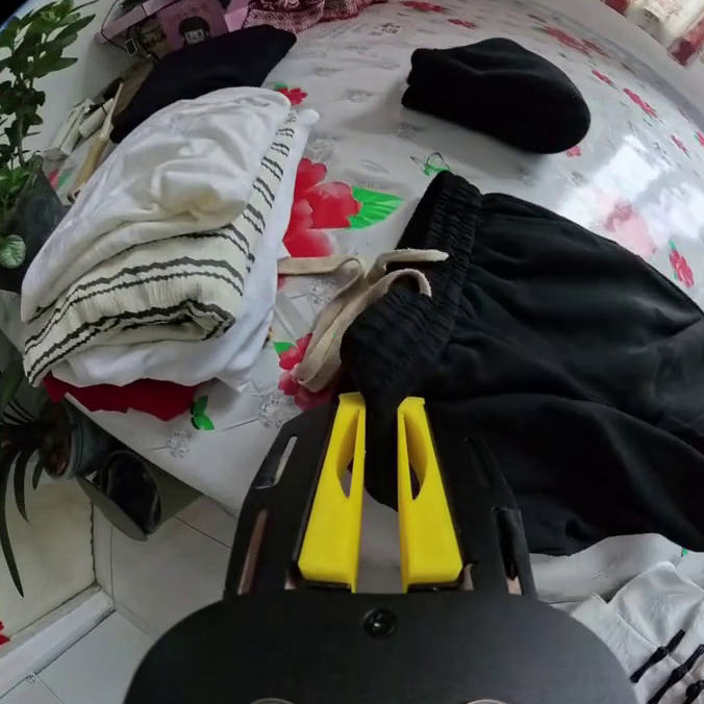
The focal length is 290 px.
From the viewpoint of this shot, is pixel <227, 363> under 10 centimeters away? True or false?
false

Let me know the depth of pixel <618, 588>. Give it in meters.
about 0.197 meters

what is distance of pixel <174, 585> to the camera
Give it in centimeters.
about 92.5 centimeters

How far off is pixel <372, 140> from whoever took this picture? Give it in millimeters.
about 346 millimeters

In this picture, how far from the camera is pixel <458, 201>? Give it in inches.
about 11.6 inches

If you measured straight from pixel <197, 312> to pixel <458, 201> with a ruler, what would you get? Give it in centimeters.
about 28.4 centimeters

